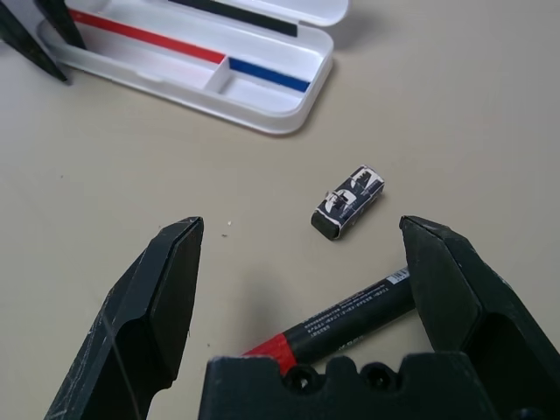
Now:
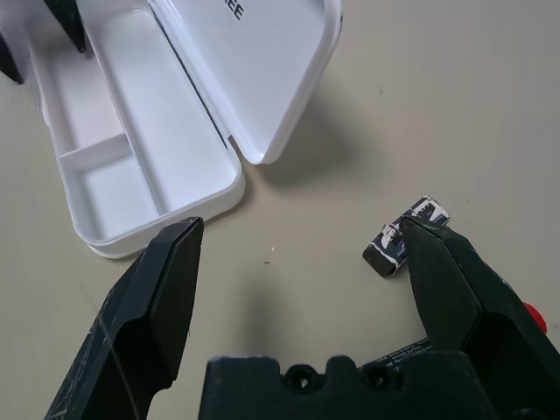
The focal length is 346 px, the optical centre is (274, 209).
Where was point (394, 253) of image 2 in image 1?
[337, 216]
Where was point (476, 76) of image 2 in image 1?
[404, 61]
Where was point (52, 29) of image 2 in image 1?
out of view
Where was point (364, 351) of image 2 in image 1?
[316, 304]
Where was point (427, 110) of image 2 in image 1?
[363, 92]
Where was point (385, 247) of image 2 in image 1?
[329, 211]
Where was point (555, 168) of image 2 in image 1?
[472, 136]
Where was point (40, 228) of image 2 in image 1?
[1, 222]
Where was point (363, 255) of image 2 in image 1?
[311, 222]
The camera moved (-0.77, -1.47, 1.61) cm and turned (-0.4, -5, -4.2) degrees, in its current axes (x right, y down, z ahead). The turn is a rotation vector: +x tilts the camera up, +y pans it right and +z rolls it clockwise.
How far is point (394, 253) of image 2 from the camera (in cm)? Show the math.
Match in image 1: (337, 216)
Lens distortion: small
Corrected for the turn = (337, 216) rotated by (0.4, 5, 4.2) degrees = (368, 220)
Parallax in y = 220 - 253 = -33 px
Pixels from centre = 220 - 209 = 11 px
Depth = (focal length · move down - pixels from centre · move ahead) / parallax = (346 · (-1.47) - 11 · 1.61) / (-33) = (-508.62 - 17.71) / (-33) = -526.33 / (-33) = 15.9 cm
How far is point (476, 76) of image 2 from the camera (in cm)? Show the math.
Match in image 1: (404, 61)
Lens distortion: small
Corrected for the turn = (404, 61) rotated by (0.4, 5, 4.2) degrees = (451, 64)
Parallax in x = 451 - 476 = -25 px
Pixels from centre = 451 - 274 = 177 px
Depth = (focal length · move right - pixels from centre · move ahead) / parallax = (346 · (-0.77) - 177 · 1.61) / (-25) = (-266.42 - 284.97) / (-25) = -551.39 / (-25) = 22.1 cm
